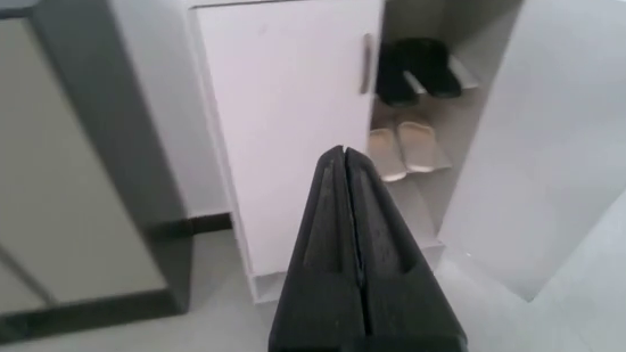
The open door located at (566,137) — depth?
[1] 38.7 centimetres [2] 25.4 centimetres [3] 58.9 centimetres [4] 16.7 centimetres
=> 3
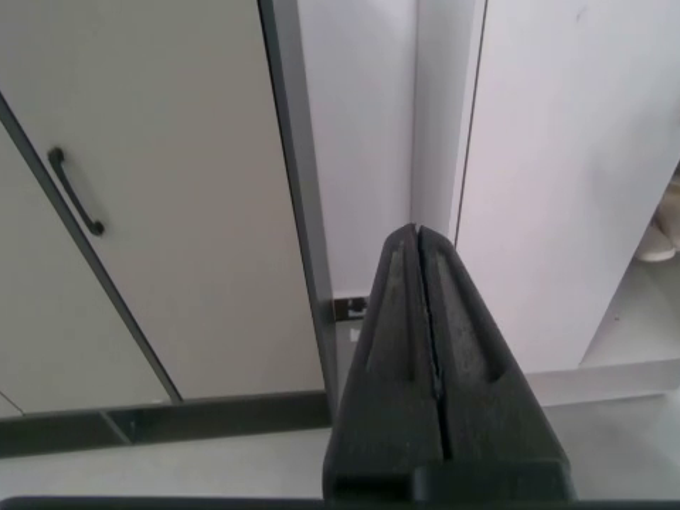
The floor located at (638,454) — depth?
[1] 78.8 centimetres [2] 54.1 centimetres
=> 1
